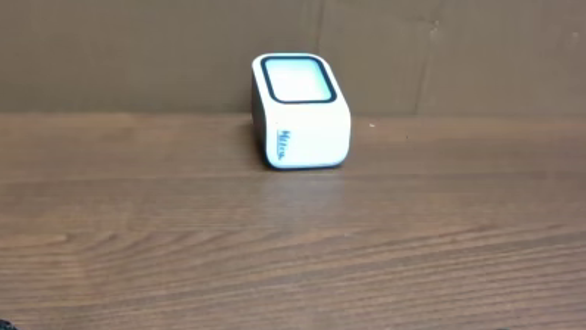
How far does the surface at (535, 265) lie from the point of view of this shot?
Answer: ~40.0 cm
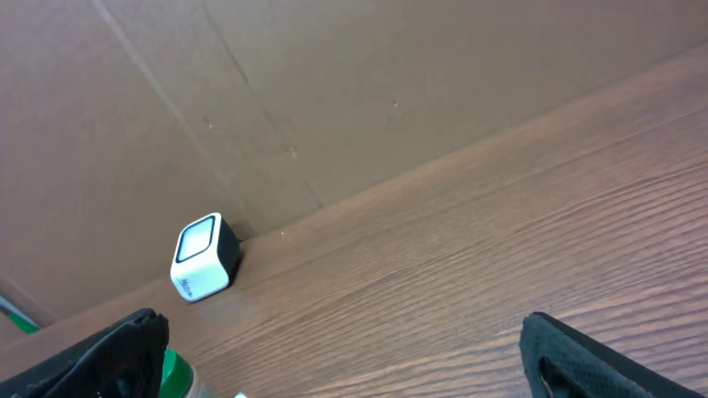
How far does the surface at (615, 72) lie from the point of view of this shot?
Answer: ~53.9 cm
